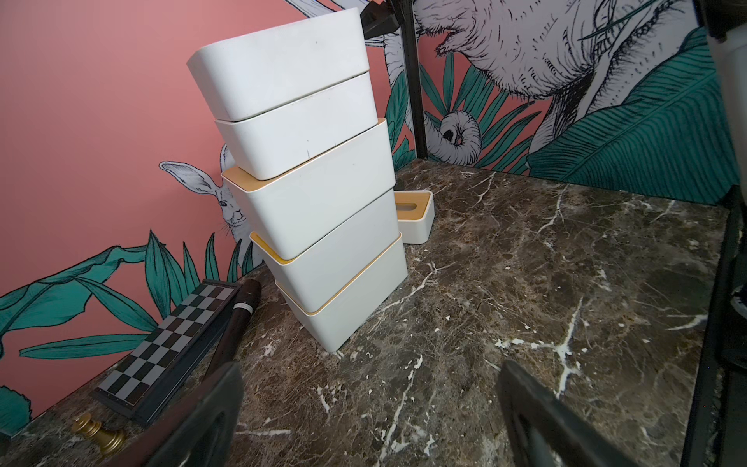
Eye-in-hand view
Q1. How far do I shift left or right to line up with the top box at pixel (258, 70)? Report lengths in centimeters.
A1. left: 10.1

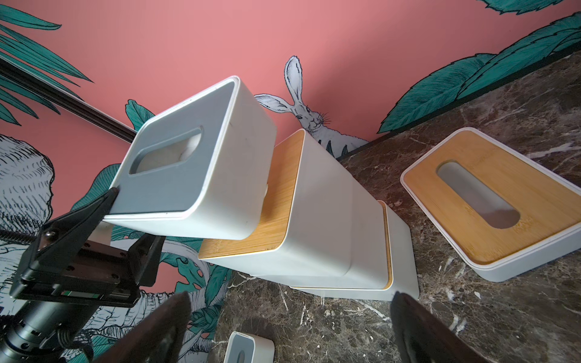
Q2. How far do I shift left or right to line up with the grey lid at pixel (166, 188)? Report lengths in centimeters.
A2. left: 9.6

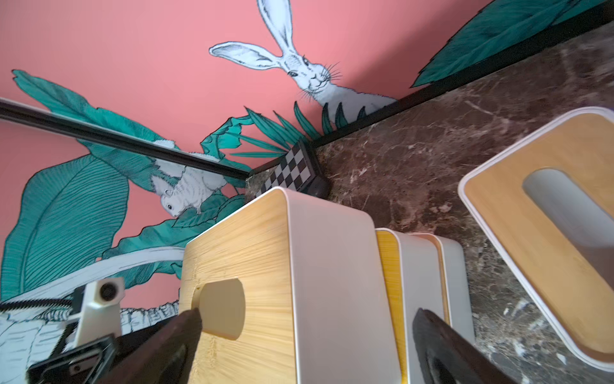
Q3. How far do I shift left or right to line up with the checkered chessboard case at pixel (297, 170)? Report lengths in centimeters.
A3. left: 2.0

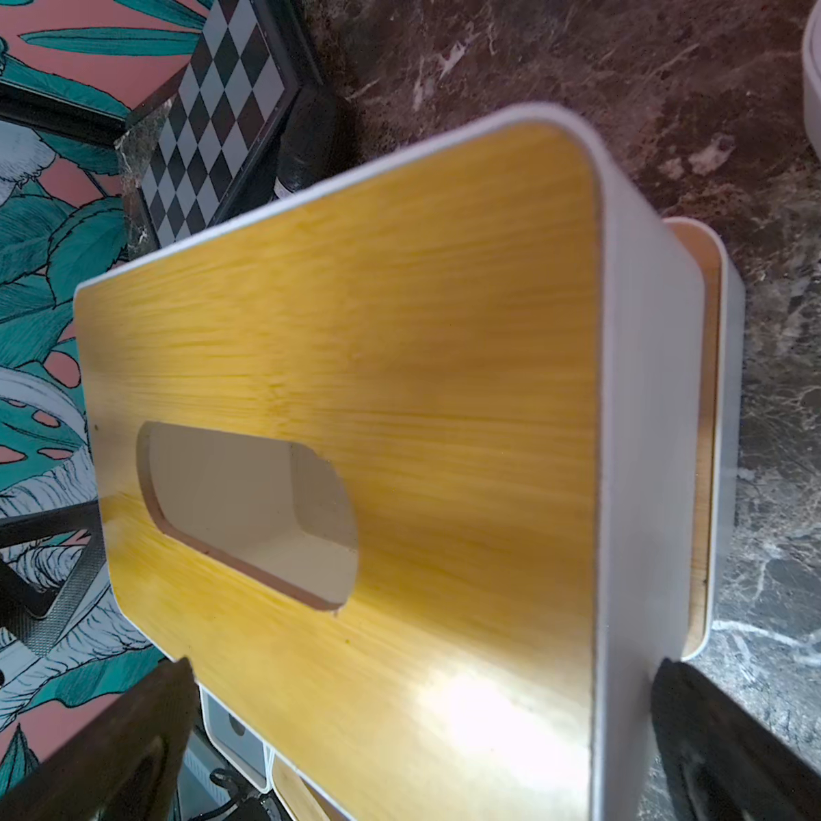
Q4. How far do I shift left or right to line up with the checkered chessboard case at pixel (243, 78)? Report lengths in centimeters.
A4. left: 13.2

